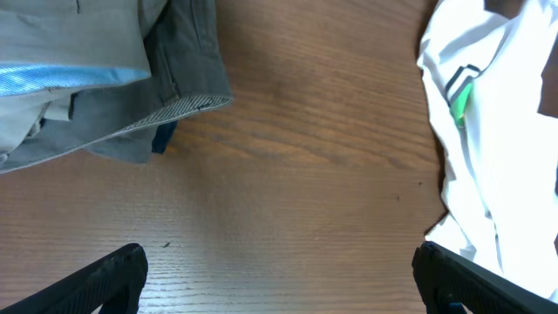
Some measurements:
Query: Give me the fingertip distance to the white cloth @ (497, 229). Report lengths in cm. Format: JSON
Result: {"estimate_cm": 38.6}
